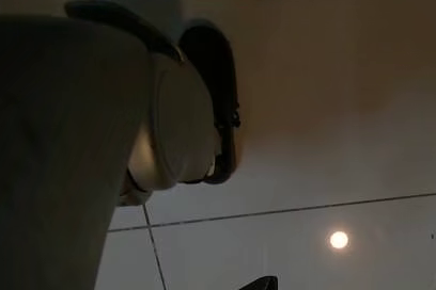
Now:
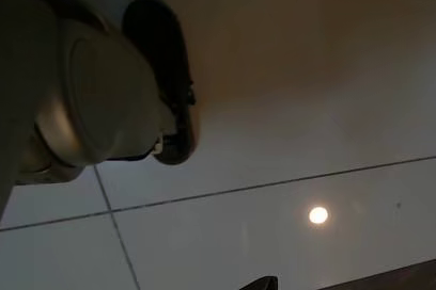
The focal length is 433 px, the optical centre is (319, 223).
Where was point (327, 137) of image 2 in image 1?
[365, 165]
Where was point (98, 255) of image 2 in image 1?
[133, 268]
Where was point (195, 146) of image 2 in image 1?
[235, 167]
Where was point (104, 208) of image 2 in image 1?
[143, 223]
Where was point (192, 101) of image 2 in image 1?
[237, 124]
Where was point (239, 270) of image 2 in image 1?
out of view
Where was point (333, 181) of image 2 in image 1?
[368, 209]
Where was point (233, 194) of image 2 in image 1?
[269, 216]
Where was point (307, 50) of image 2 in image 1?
[351, 80]
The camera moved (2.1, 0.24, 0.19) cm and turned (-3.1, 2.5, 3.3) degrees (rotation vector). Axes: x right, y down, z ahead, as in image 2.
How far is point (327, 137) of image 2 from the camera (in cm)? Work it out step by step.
Same point in image 1: (365, 165)
Lens distortion: small
Corrected for the turn = (365, 165) rotated by (3.1, -2.5, -3.3) degrees = (342, 139)
Parallax in x = 342 - 327 = 15 px
Pixels from centre = 342 - 319 = 23 px
Depth = (focal length * move right - pixels from centre * move ahead) / parallax = (433 * 2.1 - 23 * 0.19) / 15 = (909.3 - 4.37) / 15 = 904.93 / 15 = 60.3 cm
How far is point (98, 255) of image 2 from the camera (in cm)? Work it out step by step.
Same point in image 1: (133, 268)
Lens distortion: small
Corrected for the turn = (133, 268) rotated by (3.1, -2.5, -3.3) degrees = (113, 256)
Parallax in x = 113 - 98 = 15 px
Pixels from centre = 113 - 319 = -206 px
Depth = (focal length * move right - pixels from centre * move ahead) / parallax = (433 * 2.1 - (-206) * 0.19) / 15 = (909.3 - (-39.14)) / 15 = 948.44 / 15 = 63.2 cm
